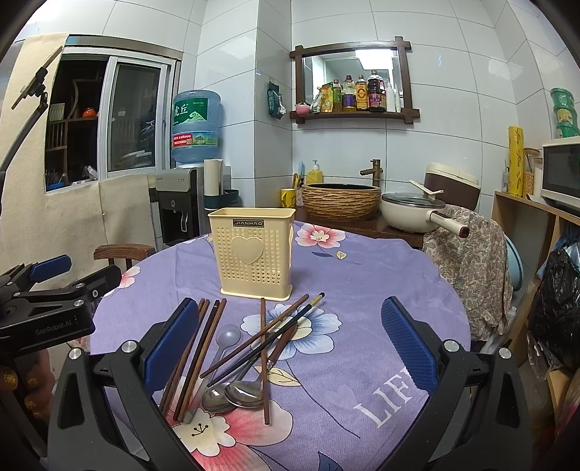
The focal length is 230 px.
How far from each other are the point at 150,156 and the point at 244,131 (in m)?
0.58

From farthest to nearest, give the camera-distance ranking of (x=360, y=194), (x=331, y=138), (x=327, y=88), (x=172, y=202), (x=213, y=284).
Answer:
(x=331, y=138) → (x=327, y=88) → (x=172, y=202) → (x=360, y=194) → (x=213, y=284)

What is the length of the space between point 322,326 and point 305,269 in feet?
0.69

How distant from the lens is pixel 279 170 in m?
1.28

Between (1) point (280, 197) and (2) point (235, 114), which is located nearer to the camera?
(2) point (235, 114)

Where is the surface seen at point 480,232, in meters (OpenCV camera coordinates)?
(0.715, -0.007, 0.618)

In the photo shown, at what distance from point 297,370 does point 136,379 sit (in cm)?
23.0

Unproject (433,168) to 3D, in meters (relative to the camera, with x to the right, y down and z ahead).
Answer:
(0.680, -0.317, 0.876)

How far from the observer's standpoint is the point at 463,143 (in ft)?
2.93

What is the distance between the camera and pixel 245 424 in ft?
0.53

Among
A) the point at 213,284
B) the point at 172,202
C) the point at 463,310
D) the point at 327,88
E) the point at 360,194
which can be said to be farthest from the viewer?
the point at 327,88

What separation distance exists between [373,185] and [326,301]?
36.83 inches

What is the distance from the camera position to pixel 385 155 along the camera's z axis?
3.722ft

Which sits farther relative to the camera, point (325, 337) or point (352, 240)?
point (352, 240)

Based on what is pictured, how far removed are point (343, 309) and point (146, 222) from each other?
1.14 metres

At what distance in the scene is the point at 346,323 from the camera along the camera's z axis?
0.32 meters

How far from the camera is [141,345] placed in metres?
0.06

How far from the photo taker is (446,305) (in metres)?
0.32

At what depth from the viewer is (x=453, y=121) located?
0.88 metres

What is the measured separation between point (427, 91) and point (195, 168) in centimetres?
131.8

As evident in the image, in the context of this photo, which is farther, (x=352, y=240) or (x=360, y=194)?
(x=360, y=194)

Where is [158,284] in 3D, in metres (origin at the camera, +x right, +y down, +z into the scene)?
(-0.287, 0.108, 0.422)

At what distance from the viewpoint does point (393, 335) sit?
3.71 inches
